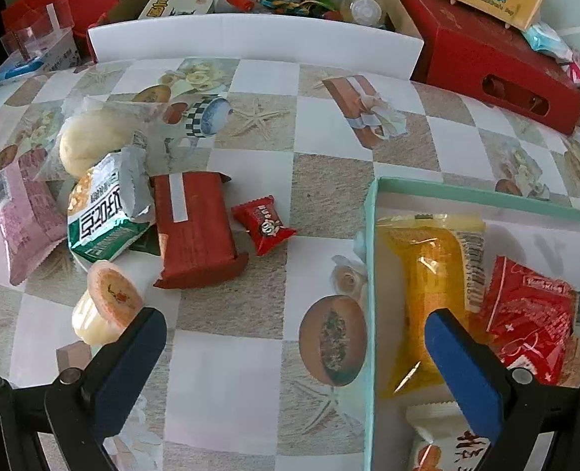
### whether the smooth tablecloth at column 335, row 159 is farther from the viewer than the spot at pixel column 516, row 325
yes

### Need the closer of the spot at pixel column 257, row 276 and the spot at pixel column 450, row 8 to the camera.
spot at pixel column 257, row 276

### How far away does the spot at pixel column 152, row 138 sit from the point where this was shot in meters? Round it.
0.22

